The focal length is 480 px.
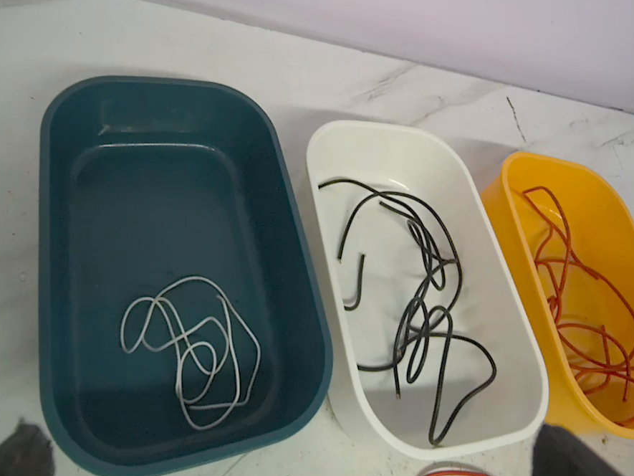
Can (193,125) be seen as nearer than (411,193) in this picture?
Yes

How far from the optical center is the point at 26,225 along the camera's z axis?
0.332m

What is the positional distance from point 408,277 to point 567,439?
353mm

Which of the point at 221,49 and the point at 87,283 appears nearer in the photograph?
the point at 87,283

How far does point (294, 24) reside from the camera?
55.1cm

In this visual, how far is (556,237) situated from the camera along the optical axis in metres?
0.550

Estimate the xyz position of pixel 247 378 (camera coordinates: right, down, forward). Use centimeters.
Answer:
(-4.9, 8.8, 34.6)

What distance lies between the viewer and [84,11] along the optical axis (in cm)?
42.8

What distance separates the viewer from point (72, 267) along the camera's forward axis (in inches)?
12.88

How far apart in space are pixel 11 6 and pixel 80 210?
8.10 inches

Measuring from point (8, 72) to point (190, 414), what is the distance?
0.290 meters

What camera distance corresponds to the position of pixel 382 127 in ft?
1.395

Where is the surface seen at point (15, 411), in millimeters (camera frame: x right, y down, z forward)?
(-177, 93, 290)

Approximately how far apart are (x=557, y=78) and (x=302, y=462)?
2.039 feet

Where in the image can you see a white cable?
[191, 346]

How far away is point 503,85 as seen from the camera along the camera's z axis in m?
0.652

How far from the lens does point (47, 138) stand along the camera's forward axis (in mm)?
292

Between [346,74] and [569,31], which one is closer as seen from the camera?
[346,74]
